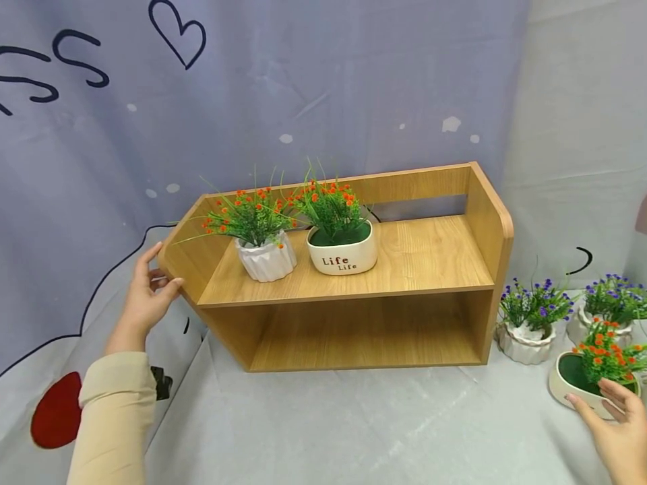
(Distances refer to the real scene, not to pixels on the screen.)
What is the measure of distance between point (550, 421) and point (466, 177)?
0.476 meters

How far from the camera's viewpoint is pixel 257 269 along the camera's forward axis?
0.558 meters

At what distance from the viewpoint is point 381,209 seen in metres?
0.632

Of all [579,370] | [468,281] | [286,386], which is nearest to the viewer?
[468,281]

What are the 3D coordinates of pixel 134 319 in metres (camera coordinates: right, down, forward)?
(-0.244, 0.110, 0.447)

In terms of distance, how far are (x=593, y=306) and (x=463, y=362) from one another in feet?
0.869

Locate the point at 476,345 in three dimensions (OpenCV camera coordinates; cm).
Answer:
(30.7, 23.0, 64.1)

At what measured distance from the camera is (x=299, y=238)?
2.145ft

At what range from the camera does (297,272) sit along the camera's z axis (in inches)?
23.18

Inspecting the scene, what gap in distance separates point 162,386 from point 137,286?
15.2cm

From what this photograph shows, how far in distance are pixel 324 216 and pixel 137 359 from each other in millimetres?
311

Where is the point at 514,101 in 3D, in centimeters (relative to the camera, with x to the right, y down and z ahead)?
(29.4, -24.0, 49.0)

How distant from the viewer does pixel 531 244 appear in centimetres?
67.3

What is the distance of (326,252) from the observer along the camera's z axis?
20.62 inches

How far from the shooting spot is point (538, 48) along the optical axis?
17.39 inches

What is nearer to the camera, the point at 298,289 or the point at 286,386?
the point at 298,289

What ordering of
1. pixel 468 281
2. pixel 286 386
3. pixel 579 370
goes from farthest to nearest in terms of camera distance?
1. pixel 286 386
2. pixel 579 370
3. pixel 468 281

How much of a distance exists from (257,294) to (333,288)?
131 mm

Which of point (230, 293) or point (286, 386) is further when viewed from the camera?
point (286, 386)

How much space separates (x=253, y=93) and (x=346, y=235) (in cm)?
29.0

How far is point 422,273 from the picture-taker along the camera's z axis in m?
0.517

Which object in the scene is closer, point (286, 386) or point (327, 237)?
point (327, 237)

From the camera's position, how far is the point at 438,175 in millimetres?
554
